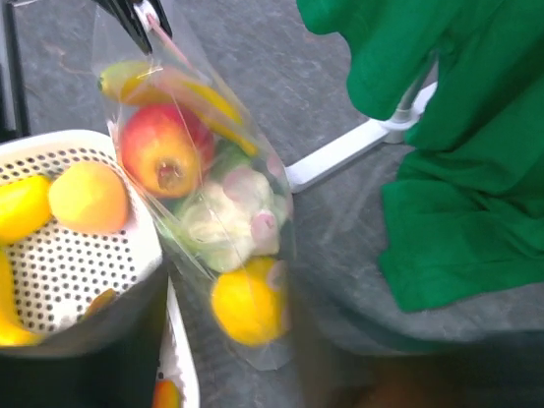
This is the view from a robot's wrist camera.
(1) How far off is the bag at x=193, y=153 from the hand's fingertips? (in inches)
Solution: about 5.6 inches
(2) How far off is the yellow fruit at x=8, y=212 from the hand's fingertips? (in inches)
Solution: about 14.0 inches
